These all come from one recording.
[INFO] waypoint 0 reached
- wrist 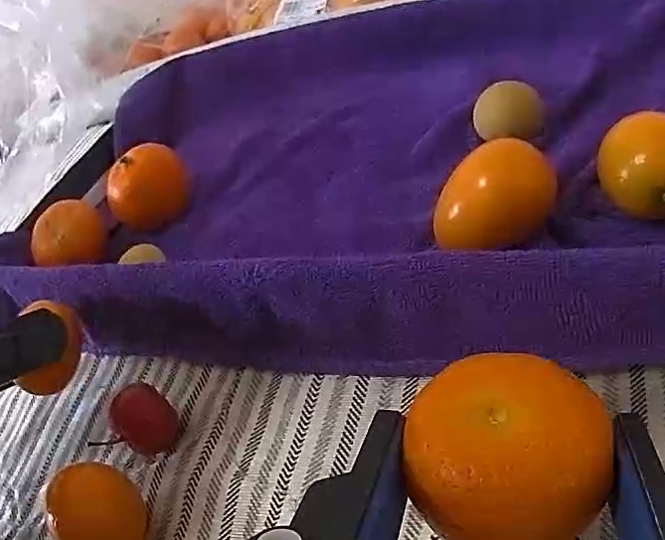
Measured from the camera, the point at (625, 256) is 12.8 cm away.
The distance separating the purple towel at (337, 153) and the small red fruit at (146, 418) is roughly 14.8 cm.
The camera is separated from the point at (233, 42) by 37.7 cm.
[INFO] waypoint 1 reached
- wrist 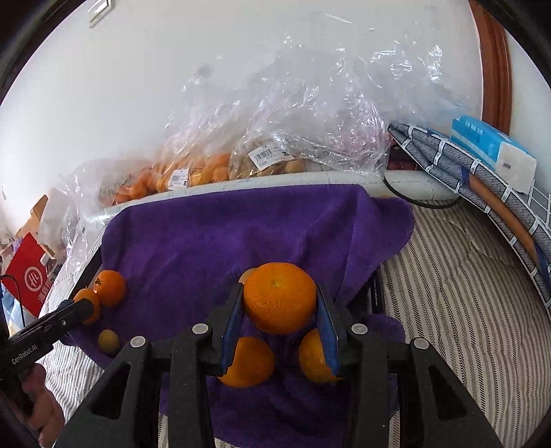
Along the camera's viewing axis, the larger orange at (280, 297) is 10.0 cm out.
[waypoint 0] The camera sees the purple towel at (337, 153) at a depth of 27.6 cm.
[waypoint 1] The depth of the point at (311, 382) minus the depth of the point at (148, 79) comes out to -17.0 cm.
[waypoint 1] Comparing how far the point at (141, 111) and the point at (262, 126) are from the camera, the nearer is the point at (262, 126).
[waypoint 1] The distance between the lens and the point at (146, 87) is 28.5 cm.
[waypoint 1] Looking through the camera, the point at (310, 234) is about 18.3 cm away.
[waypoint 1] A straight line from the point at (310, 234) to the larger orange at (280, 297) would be 9.2 cm long.
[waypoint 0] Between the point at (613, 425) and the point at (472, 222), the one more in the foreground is the point at (613, 425).
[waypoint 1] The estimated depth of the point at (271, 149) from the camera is 27.4 cm.
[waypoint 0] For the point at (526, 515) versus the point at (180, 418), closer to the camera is the point at (526, 515).
